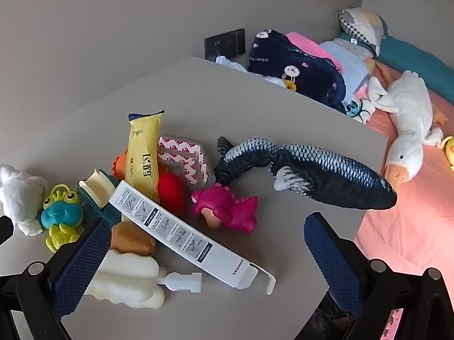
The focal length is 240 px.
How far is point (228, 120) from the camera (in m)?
0.369
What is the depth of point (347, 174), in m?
0.209
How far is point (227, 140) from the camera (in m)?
0.315
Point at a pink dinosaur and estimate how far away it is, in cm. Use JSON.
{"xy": [218, 205], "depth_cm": 21.4}
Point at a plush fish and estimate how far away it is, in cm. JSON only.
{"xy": [325, 176], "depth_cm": 20.7}
